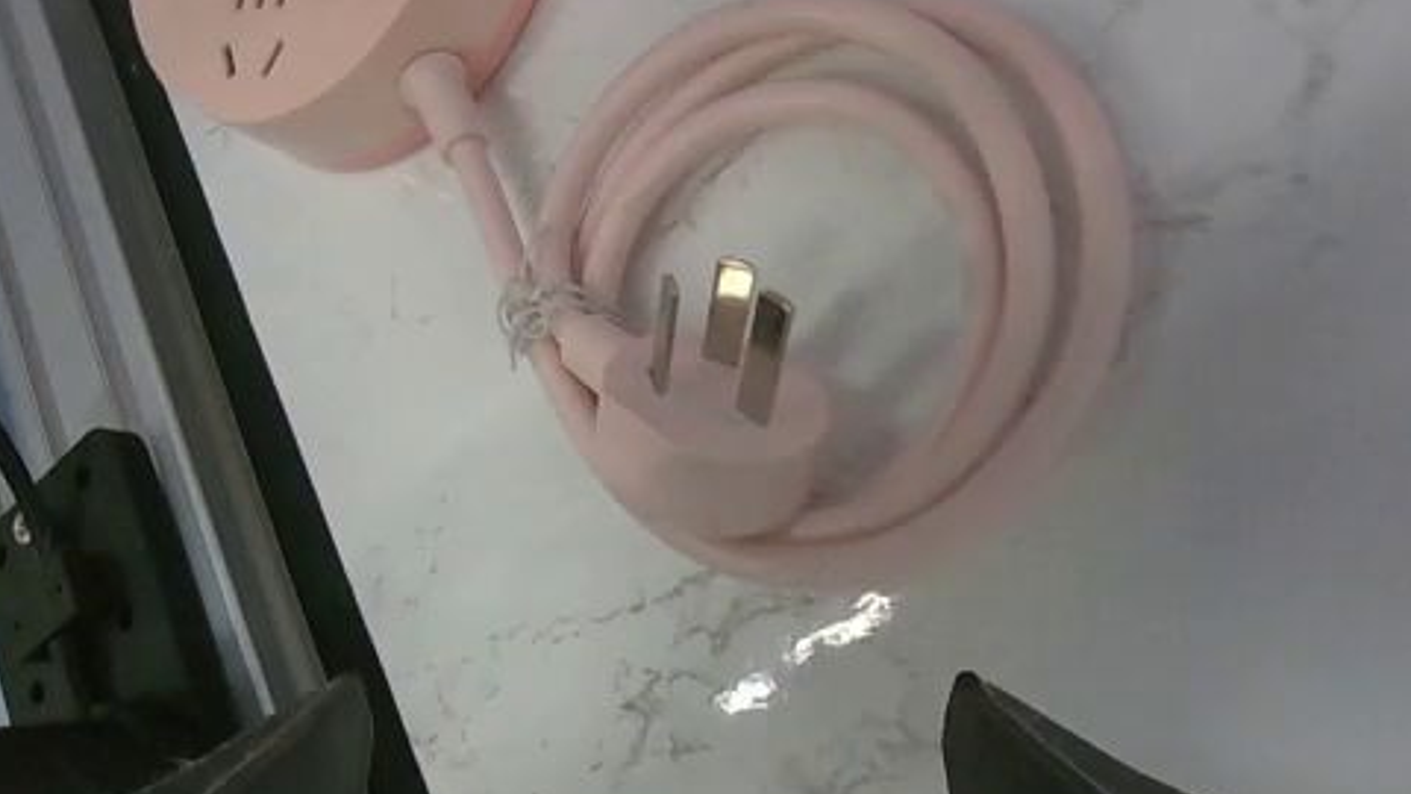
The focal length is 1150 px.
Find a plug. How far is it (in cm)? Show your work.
Location: (709, 424)
Opposite edges: (598, 399), (827, 399)
Apparent size = 827 − 598 = 229 px
True size ≈ 3.8 cm
Distance from the camera = focal length × true size ÷ apparent size = 1150 × 3.8 ÷ 229 = 19.1 cm
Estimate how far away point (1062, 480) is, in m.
0.176
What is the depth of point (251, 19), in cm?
23.3
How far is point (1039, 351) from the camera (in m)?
0.174
